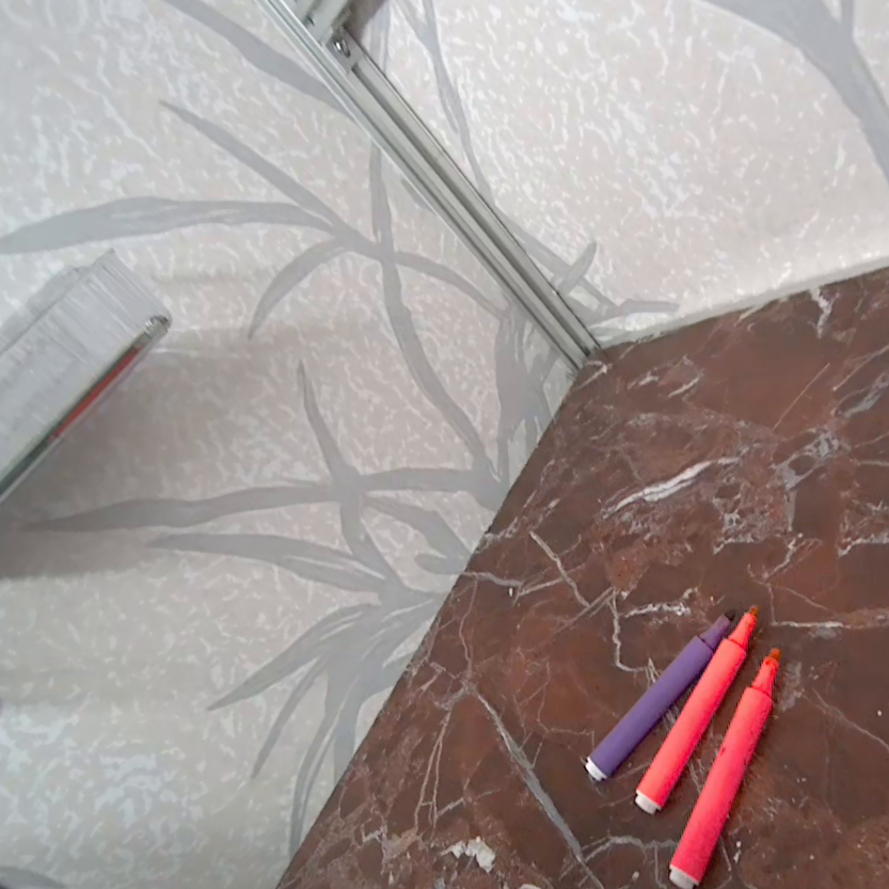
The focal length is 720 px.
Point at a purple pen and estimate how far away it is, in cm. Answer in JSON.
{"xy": [687, 666], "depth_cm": 42.1}
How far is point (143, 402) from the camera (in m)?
0.600
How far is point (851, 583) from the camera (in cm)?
39.0
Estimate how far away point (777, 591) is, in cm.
42.2
